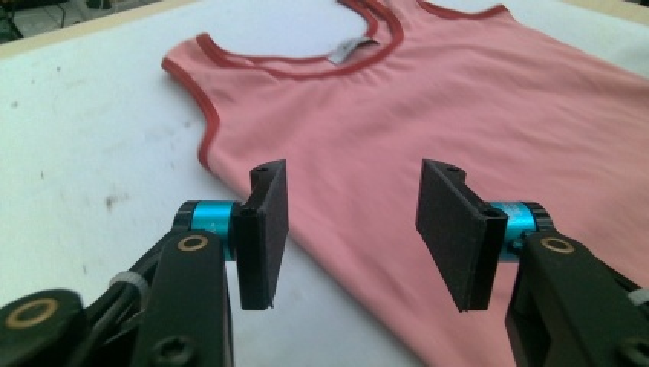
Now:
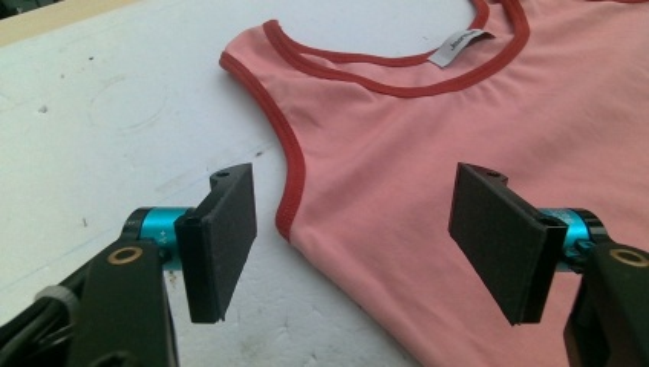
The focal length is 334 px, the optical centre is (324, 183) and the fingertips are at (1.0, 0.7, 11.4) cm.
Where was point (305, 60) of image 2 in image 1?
[229, 61]
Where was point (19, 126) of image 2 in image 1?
out of view
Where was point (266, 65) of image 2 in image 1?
[197, 65]
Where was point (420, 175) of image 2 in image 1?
[310, 132]
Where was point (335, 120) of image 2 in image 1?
[247, 98]
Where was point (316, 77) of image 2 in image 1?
[233, 69]
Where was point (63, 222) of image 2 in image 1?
[23, 175]
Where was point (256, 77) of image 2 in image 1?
[187, 72]
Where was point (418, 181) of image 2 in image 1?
[306, 134]
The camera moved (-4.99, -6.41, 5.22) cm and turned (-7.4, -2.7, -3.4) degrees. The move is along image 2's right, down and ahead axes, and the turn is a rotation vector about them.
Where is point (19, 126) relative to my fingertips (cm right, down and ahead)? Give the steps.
In image 1: out of view, so can't triangulate
Depth ≈ 20.6 cm
Right of the camera ≈ -19.1 cm
Down from the camera ≈ -3.6 cm
From the fingertips = (right, down, depth) - fingertips = (-19.1, -3.6, 20.6) - (1.0, 0.7, 11.4) = (-20.1, -4.3, 9.2) cm
If I closed now, would that point be between the fingertips? no
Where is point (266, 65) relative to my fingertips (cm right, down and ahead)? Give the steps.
In image 1: (197, 65)
Lens distortion: small
With the camera's turn undone = (197, 65) rotated by (7.4, 2.7, 3.4) degrees = (217, 9)
Parallax in y = 9 - 65 = -56 px
Pixels from centre = 9 - 183 = -174 px
Depth = (focal length * move down - pixels from centre * move ahead) / parallax = (334 * (-6.41) - (-174) * 5.22) / (-56) = (-2140.94 - (-908.28)) / (-56) = -1232.66 / (-56) = 22.0 cm
Right of the camera ≈ -3.9 cm
Down from the camera ≈ -7.9 cm
From the fingertips = (right, down, depth) - fingertips = (-3.9, -7.9, 22.0) - (1.0, 0.7, 11.4) = (-4.9, -8.6, 10.6) cm
If I closed now, would that point be between the fingertips? no
